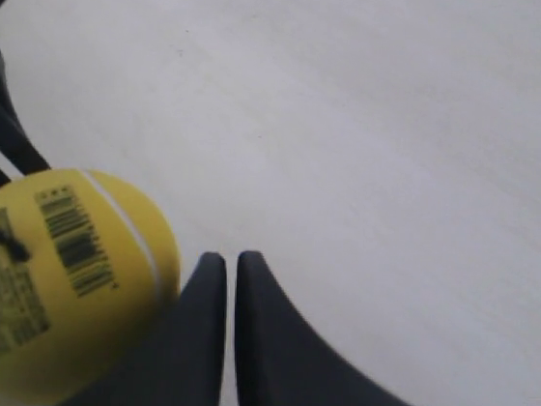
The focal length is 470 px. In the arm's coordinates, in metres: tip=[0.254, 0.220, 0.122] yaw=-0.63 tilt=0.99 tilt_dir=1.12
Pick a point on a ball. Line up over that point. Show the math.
Ball: at (27, 333)
Spot straight below the gripper: (298, 383)
Gap right in the picture ~ -0.041 m
Gap up in the picture ~ -0.014 m (measured in the arm's xy plane; from this camera angle, the point appears above the landing spot)
Picture right, in the arm's axes = (cos(yaw), sin(yaw)) = (cos(-0.63), sin(-0.63)) = (0.808, -0.589)
Picture up, in the arm's axes = (-sin(yaw), cos(yaw)) = (0.589, 0.808)
Move = gap right * picture right + gap up * picture up = -0.041 * (0.808, -0.589) + (-0.014) * (0.589, 0.808) = (-0.041, 0.013) m
New position = tip + move = (0.254, 0.220) + (-0.041, 0.013) = (0.213, 0.233) m
Distance to move = sqrt((-0.041)**2 + 0.013**2) = 0.043 m
Lined up before the move (within 0.02 m)? 0.043 >= 0.02, so no
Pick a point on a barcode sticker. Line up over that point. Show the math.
Barcode sticker: at (72, 232)
Spot straight below the gripper: (298, 383)
Gap right in the picture ~ -0.032 m
Gap up in the picture ~ 0.006 m
Picture right, in the arm's axes = (cos(yaw), sin(yaw)) = (cos(-0.63), sin(-0.63)) = (0.808, -0.589)
Picture up, in the arm's axes = (-sin(yaw), cos(yaw)) = (0.589, 0.808)
Move = gap right * picture right + gap up * picture up = -0.032 * (0.808, -0.589) + 0.006 * (0.589, 0.808) = (-0.022, 0.024) m
New position = tip + move = (0.254, 0.220) + (-0.022, 0.024) = (0.232, 0.244) m
Distance to move = sqrt((-0.022)**2 + 0.024**2) = 0.033 m
Lined up before the move (within 0.02 m)? 0.033 >= 0.02, so no
